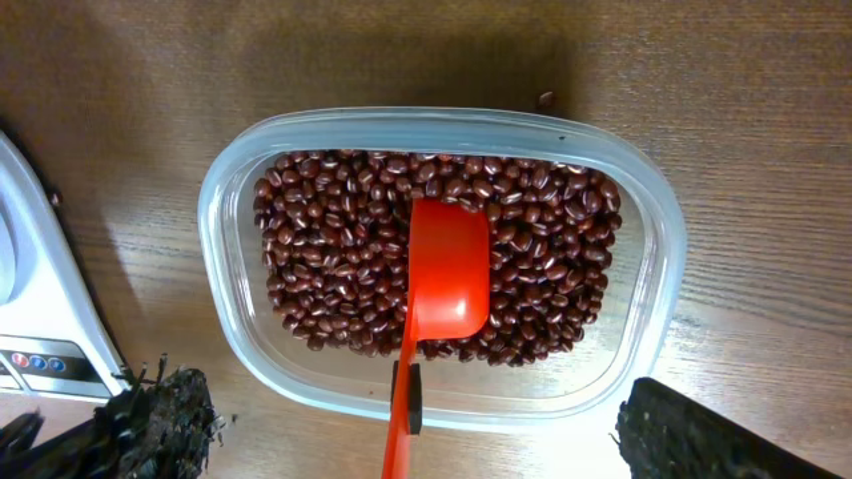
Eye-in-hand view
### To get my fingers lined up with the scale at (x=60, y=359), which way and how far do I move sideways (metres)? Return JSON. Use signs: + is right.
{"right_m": -0.234}

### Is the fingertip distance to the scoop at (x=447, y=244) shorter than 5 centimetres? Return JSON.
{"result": false}

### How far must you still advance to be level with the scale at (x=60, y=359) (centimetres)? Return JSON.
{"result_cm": 14.5}

